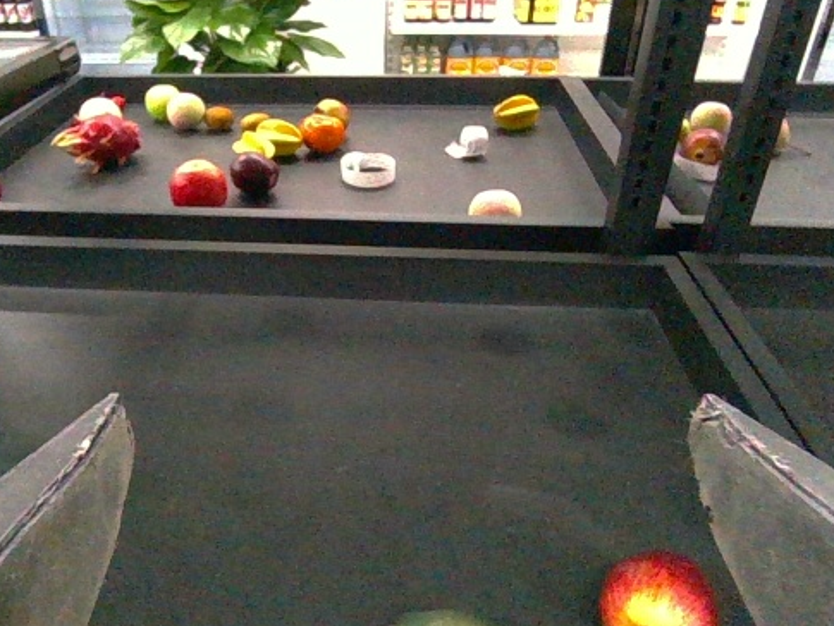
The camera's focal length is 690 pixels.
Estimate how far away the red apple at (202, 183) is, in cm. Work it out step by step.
Physical size ≈ 9.1 cm
Opposite edges: (169, 183), (226, 183)
Apparent size = 226 − 169 = 57 px
Distance = focal length × physical size / apparent size = 690 × 9.1 / 57 = 110.2 cm
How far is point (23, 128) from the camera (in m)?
1.349
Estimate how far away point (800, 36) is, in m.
0.749
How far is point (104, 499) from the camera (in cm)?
8.9
